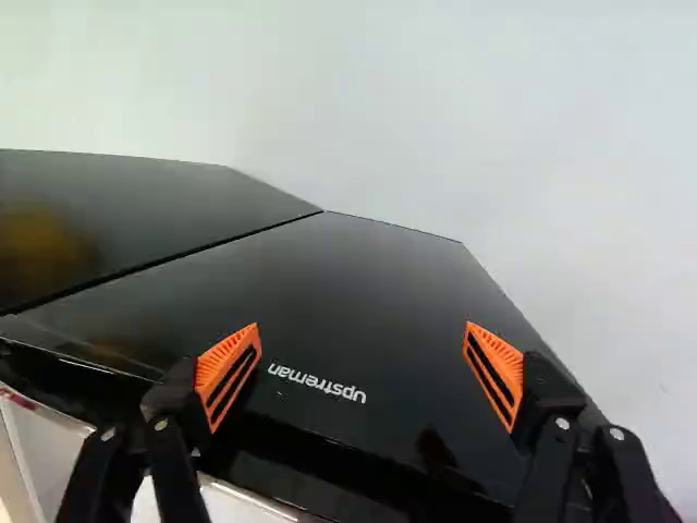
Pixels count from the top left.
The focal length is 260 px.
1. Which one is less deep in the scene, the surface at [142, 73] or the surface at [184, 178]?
The surface at [184, 178].
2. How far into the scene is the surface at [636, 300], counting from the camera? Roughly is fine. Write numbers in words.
Seven hundred seventy-nine millimetres.
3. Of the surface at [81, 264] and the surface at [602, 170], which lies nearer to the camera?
The surface at [81, 264].
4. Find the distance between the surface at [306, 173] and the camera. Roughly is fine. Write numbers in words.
Eight hundred sixty-eight millimetres.
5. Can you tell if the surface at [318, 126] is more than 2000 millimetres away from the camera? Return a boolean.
False
